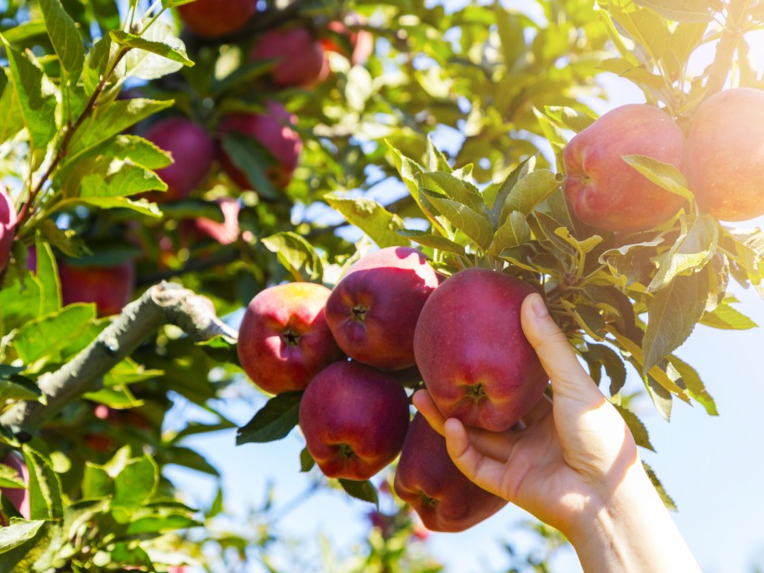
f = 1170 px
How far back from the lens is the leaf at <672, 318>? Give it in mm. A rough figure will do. 584
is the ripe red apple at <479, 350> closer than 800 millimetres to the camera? yes
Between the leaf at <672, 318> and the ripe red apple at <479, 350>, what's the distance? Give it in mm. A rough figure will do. 100
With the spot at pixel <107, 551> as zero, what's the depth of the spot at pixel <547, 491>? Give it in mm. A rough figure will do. -100
